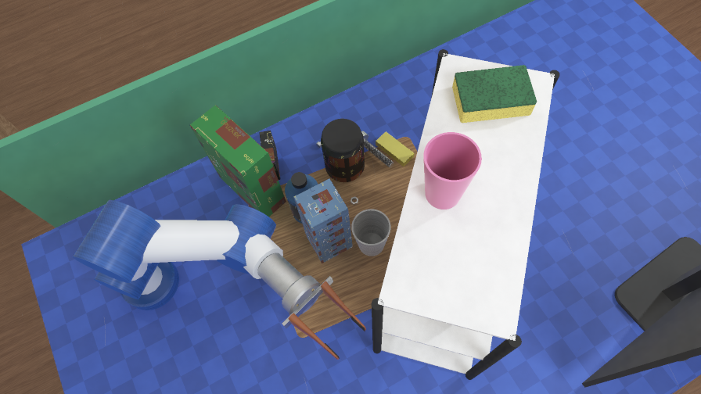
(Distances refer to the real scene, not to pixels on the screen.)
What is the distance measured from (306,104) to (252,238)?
2.362ft

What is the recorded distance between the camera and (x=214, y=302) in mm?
1071

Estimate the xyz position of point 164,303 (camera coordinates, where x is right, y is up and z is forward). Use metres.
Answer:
(-0.376, -0.216, 1.067)

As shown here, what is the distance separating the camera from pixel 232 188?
115.5cm

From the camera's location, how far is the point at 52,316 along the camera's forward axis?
3.523 feet

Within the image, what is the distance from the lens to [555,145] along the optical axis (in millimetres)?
1193

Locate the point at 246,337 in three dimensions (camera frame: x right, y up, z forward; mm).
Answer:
(-204, -277, 1038)

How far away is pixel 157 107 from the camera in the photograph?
124.2cm

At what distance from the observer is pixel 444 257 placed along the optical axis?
28.22 inches

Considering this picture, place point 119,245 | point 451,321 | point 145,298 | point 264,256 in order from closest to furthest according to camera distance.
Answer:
1. point 451,321
2. point 119,245
3. point 264,256
4. point 145,298

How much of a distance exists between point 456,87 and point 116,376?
2.720ft

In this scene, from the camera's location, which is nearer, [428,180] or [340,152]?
[428,180]

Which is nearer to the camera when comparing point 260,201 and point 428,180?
point 428,180

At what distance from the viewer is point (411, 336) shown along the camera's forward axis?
847 mm

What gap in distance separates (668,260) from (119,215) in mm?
1020

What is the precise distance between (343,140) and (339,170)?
0.076m

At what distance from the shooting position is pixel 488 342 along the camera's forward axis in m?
0.838
